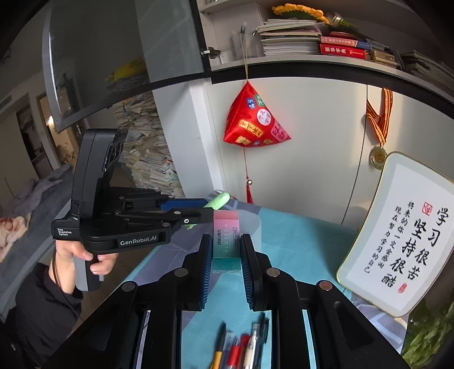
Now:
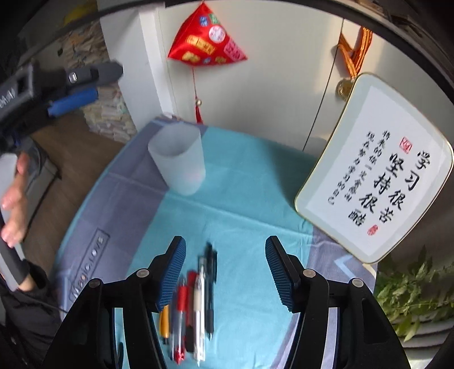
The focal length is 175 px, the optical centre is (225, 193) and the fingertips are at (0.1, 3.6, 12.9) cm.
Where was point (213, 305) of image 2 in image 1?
[261, 361]
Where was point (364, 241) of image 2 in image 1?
[395, 298]
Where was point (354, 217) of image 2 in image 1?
[386, 280]
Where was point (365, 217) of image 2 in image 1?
[396, 278]
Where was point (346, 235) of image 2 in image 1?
[380, 297]
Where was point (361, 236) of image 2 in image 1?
[392, 295]
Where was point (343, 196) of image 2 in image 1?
[377, 264]
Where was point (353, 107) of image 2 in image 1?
[384, 187]
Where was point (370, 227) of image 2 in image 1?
[400, 286]
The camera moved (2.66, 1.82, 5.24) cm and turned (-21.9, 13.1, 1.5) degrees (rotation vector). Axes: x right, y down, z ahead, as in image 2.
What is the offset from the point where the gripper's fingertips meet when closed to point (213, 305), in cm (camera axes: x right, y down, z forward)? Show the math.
Match in image 1: (261, 361)
Lens distortion: too large to triangulate
Depth by eye ≈ 20.2 cm
Right of the camera ≈ -1.6 cm
Down from the camera ≈ 15.0 cm
Offset = (right, down, depth) - fingertips = (-1.6, 15.0, 20.2) - (0.1, 3.6, 12.9) = (-1.7, 11.4, 7.3) cm
If I closed now, would that point be between the fingertips? no
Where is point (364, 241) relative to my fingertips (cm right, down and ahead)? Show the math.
Match in image 1: (395, 298)
Lens distortion: too large to triangulate
Depth by eye ≈ 20.3 cm
Right of the camera ≈ 21.8 cm
Down from the camera ≈ 7.4 cm
Offset = (right, down, depth) - fingertips = (21.8, 7.4, 20.3) - (0.1, 3.6, 12.9) = (21.7, 3.8, 7.4) cm
If I closed now, would that point be between the fingertips? no
